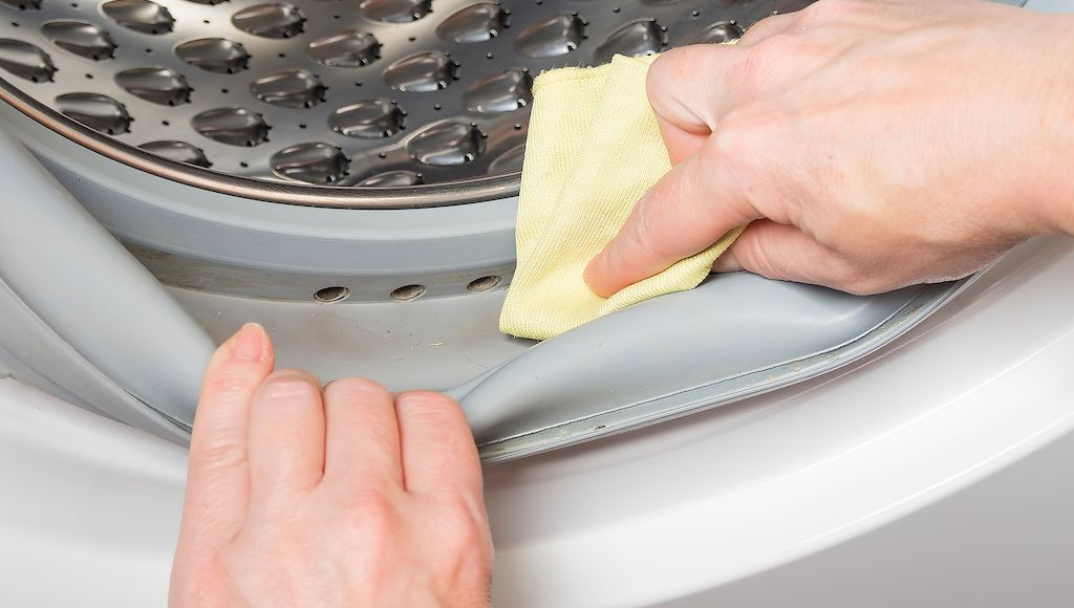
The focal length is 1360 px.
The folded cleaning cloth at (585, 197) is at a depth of 415 millimetres.
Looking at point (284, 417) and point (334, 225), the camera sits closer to point (284, 417).
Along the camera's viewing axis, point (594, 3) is 536 millimetres out.
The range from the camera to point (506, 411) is 370 millimetres.
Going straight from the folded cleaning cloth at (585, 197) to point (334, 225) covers 91 millimetres.
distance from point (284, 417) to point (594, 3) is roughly 257 millimetres
